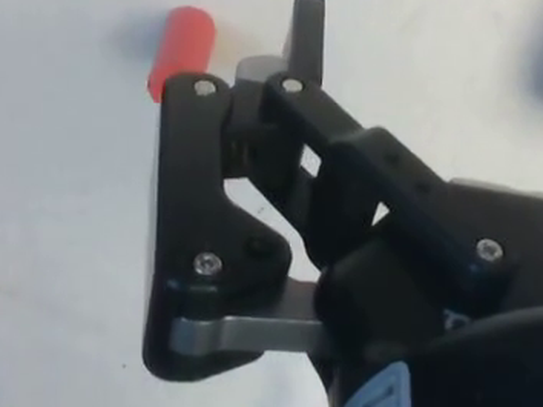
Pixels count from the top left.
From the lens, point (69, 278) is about 0.702 meters away.
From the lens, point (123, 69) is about 0.569 meters away.
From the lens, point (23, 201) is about 0.653 meters away.
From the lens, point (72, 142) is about 0.612 meters away.
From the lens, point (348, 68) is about 0.553 meters away.
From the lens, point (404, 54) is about 0.543 meters away.
